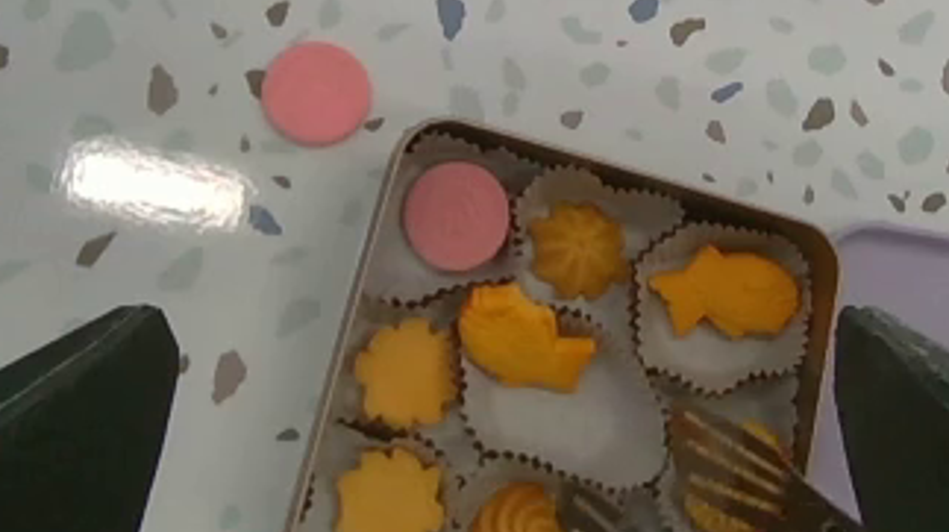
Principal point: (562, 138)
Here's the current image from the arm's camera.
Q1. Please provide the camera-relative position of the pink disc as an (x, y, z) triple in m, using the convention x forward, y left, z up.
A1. (0.461, 0.041, -0.030)

